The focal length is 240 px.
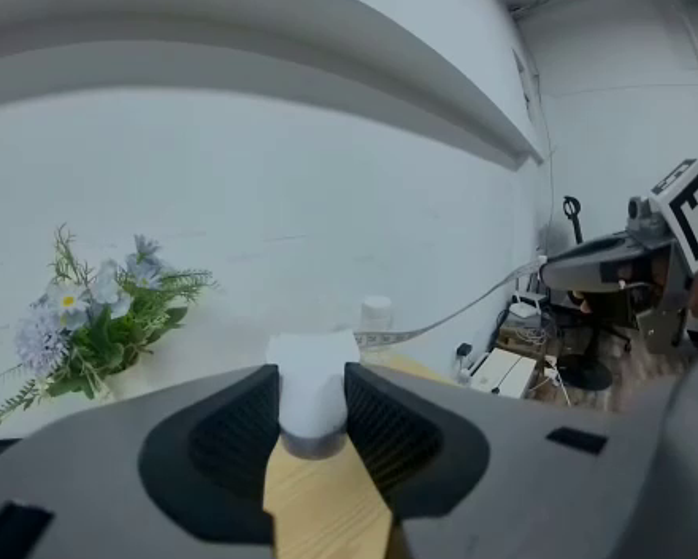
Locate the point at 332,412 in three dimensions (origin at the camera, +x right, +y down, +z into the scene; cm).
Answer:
(-0.6, 6.4, 11.0)

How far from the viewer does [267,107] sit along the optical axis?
36.6 cm

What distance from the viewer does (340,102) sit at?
47.5 centimetres

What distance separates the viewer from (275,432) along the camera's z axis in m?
0.102

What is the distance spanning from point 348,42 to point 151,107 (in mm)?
447

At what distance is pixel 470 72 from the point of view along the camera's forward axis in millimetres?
576

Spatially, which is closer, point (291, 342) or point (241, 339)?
point (291, 342)

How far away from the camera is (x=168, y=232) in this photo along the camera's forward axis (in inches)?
12.02

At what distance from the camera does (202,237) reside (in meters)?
0.343

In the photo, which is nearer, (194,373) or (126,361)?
(126,361)

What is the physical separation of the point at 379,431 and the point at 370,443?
12mm

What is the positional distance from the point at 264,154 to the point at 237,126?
72 mm

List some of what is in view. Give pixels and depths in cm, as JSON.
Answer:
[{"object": "white tape measure case", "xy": [310, 386], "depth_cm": 11.5}, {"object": "thin pale tape", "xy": [451, 316], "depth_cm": 104.5}]

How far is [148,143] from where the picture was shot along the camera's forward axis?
0.820 ft

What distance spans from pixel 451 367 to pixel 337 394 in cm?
123.2

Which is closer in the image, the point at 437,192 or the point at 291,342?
the point at 291,342

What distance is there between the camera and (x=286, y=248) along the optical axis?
1.497 ft

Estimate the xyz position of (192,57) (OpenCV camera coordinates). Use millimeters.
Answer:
(-253, -380, 250)
